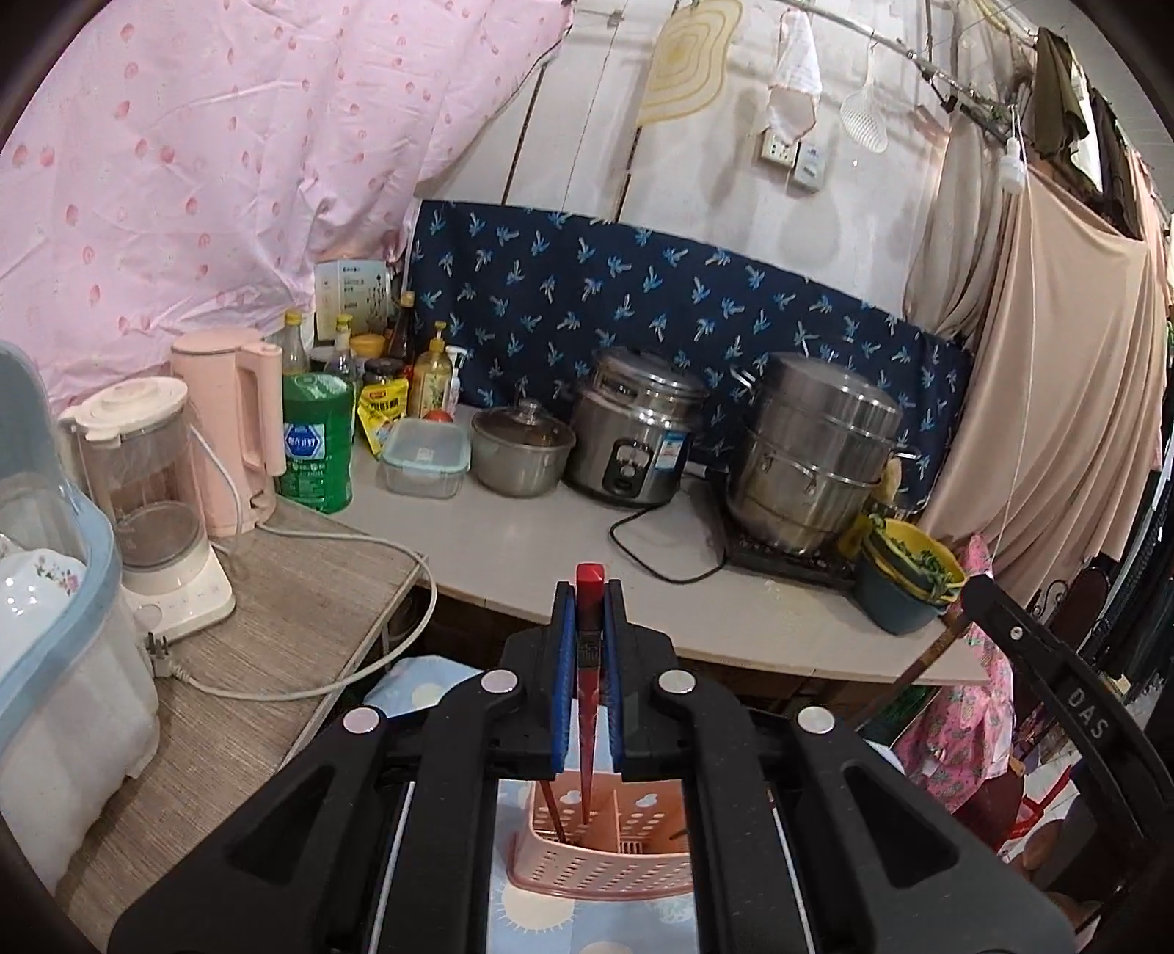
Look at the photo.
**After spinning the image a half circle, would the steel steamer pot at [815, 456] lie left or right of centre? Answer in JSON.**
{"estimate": "left"}

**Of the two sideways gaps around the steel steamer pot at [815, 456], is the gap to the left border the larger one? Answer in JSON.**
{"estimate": "yes"}

